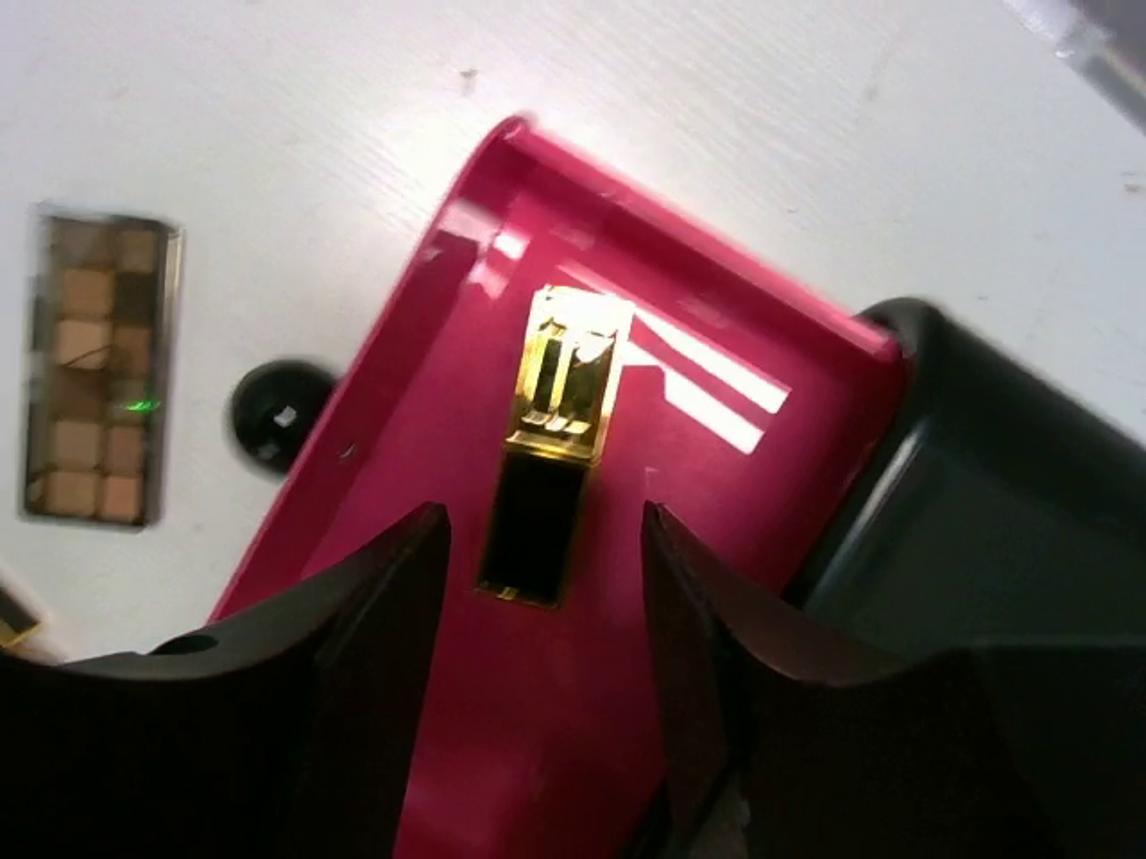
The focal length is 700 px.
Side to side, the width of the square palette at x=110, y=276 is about 5.4 cm.
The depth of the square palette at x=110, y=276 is 28.2 cm.
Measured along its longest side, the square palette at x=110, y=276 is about 12.5 cm.
